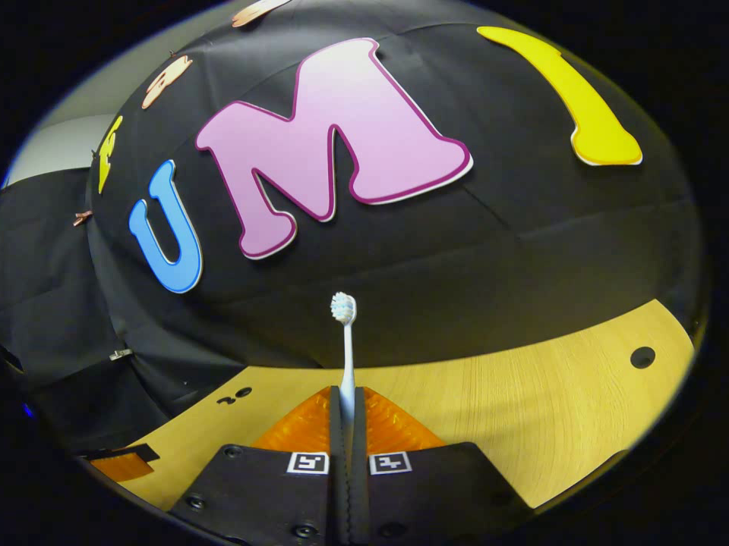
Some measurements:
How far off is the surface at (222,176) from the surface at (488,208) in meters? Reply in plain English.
0.394 m or so.

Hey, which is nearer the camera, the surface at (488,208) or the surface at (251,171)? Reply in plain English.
The surface at (488,208), by the look of it.

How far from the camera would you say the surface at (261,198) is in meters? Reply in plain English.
0.322 m.

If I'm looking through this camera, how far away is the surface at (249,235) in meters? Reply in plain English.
That's 0.356 m.

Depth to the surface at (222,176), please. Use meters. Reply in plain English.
The depth is 0.321 m.

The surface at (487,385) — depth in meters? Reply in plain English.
0.295 m or so.

